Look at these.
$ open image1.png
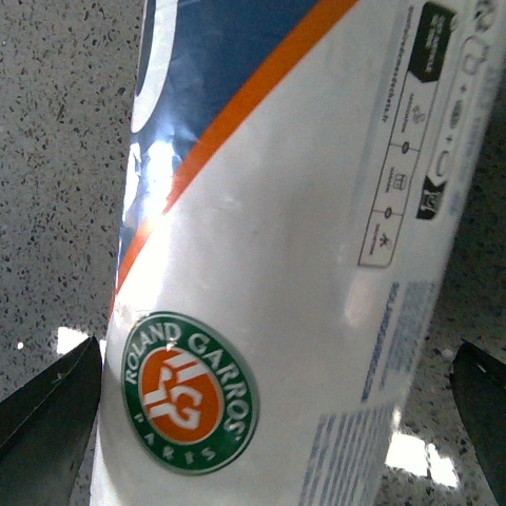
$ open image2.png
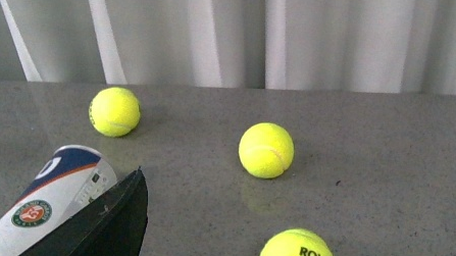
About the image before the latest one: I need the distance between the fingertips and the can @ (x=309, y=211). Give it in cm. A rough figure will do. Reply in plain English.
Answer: The separation between the fingertips and the can @ (x=309, y=211) measures 4 centimeters.
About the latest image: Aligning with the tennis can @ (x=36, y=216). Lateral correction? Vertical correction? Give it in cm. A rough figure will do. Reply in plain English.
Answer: Depth aside, aligning with the tennis can @ (x=36, y=216) needs a move of 22 centimeters left and 21 centimeters down.
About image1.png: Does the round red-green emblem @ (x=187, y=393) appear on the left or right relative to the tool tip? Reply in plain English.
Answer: The lateral correction needed for the round red-green emblem @ (x=187, y=393) is to the left.
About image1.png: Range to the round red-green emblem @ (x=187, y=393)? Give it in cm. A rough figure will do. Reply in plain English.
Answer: The estimated depth of the round red-green emblem @ (x=187, y=393) from the camera is 8 centimeters.
